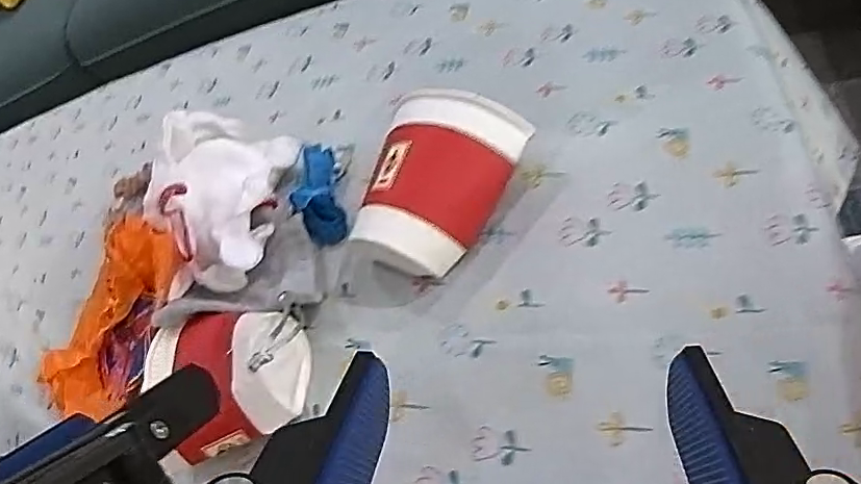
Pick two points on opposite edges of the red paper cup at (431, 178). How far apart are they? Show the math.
Actual size ≈ 6.5 cm
Edges: (380, 152), (493, 210)
Size in the image = √((493 − 380)² + (210 − 152)²) = 127 px
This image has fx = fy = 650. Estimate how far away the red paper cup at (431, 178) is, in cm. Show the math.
Distance = focal length × actual size ÷ size in the image = 650 × 6.5 ÷ 127 = 33.3 cm
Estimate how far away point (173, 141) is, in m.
0.333
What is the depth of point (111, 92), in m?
0.531
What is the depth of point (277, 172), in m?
0.369
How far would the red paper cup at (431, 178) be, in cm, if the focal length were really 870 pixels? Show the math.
Distance = focal length × actual size ÷ size in the image = 870 × 6.5 ÷ 127 = 44.5 cm
